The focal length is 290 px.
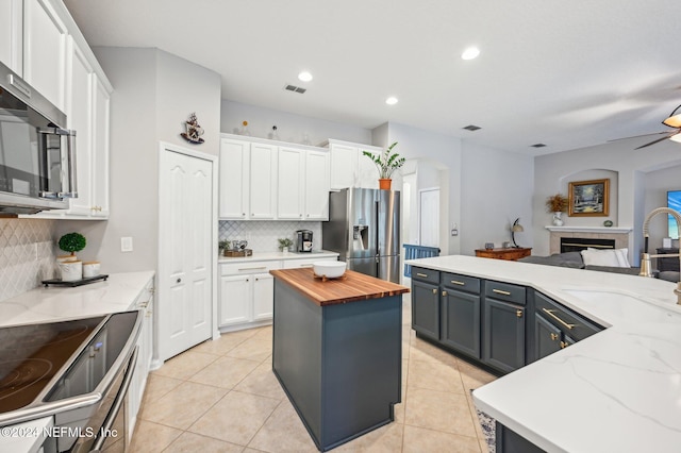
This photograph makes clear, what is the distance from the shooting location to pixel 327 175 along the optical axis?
428 cm

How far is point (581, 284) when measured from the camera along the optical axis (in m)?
2.09

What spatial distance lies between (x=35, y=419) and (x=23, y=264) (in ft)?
5.87

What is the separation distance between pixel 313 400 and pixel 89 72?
9.05 feet

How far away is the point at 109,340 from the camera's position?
118cm

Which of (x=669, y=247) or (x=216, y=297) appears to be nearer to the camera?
(x=216, y=297)

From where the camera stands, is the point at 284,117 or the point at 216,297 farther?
the point at 284,117

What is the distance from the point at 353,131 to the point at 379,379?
13.3ft

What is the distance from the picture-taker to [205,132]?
10.4ft

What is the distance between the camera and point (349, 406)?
5.90ft

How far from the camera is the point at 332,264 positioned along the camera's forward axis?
7.15ft

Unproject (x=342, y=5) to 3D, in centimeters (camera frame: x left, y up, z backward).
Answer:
(-1, 170, -225)

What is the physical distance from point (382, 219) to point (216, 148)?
2.36m

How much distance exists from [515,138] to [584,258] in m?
2.49

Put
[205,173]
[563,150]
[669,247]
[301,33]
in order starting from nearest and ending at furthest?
[301,33], [205,173], [669,247], [563,150]

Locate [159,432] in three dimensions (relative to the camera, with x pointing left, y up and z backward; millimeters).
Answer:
(1162, -1319, -1871)

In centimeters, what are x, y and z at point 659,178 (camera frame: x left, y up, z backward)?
(-637, 97, -584)

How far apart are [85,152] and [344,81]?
8.53 ft

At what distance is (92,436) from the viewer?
33.0 inches

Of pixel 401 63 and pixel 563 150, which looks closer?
pixel 401 63

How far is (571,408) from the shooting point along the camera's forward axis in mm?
692

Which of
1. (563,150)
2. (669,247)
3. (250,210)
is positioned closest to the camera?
(250,210)

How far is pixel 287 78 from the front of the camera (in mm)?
3387
